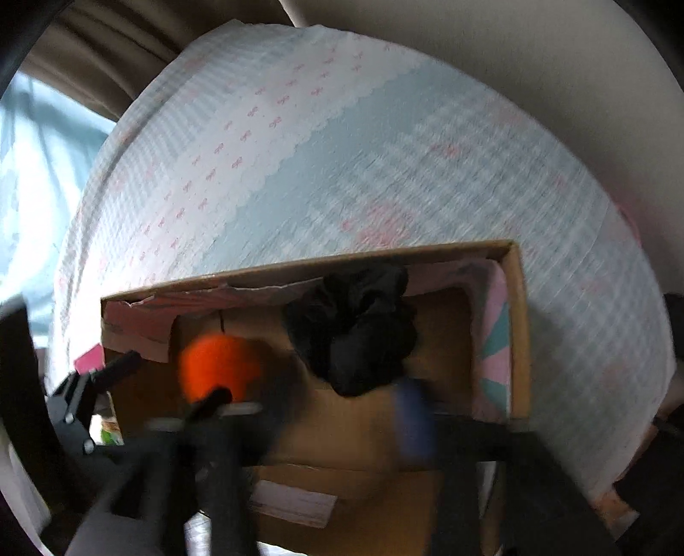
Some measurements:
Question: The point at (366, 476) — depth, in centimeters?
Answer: The estimated depth of the point at (366, 476) from the camera is 16.9 centimeters.

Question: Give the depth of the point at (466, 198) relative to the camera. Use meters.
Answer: The depth of the point at (466, 198) is 0.185 meters.

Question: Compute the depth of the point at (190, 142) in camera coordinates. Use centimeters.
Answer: From the lens, the point at (190, 142) is about 28.4 centimeters away.

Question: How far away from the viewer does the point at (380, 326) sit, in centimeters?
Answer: Looking through the camera, the point at (380, 326) is about 10.8 centimeters away.

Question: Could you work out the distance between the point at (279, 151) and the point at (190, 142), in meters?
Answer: Straight-line distance, the point at (279, 151) to the point at (190, 142): 0.175 meters.

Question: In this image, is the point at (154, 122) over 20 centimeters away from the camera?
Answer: Yes.

